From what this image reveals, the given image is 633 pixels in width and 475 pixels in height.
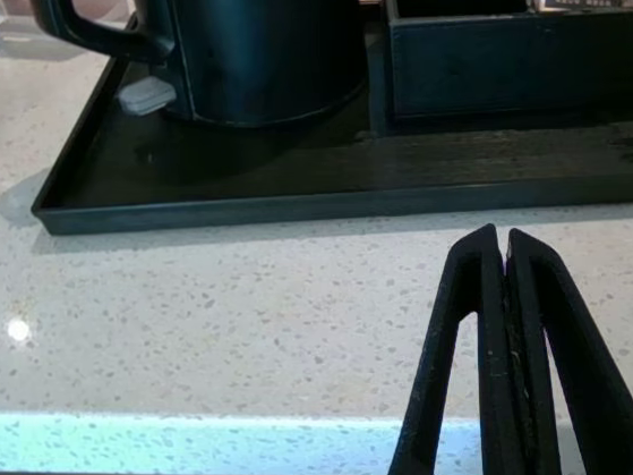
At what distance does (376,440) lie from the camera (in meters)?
0.29

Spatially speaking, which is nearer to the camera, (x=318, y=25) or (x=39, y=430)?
(x=39, y=430)

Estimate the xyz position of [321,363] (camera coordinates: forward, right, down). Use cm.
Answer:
(32.1, 0.3, 5.5)

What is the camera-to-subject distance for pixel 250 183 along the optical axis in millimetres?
418

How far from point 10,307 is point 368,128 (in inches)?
8.45

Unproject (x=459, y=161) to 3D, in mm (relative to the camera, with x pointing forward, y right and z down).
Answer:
(415, 81, -43)

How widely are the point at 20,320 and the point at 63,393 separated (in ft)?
0.18

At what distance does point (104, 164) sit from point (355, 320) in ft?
0.61

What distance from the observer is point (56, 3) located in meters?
0.39

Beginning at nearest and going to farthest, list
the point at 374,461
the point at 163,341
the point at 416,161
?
the point at 374,461 < the point at 163,341 < the point at 416,161

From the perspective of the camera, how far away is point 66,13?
39.8 centimetres

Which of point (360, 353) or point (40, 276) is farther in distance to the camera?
point (40, 276)

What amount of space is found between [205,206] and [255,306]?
6.3cm

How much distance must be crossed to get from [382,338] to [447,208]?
0.09 m

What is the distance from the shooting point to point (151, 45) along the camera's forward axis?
1.422 feet

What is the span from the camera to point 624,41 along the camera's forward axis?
1.362 ft

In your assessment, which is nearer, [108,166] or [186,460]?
[186,460]

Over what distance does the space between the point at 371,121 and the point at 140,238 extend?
0.504 ft

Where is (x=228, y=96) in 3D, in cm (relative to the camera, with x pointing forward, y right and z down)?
(44.6, -4.8, -8.0)

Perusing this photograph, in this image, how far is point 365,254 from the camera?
37.1 centimetres

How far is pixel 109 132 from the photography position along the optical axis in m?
0.47

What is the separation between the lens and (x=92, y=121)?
0.47 meters

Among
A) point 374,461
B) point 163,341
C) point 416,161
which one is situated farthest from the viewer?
point 416,161
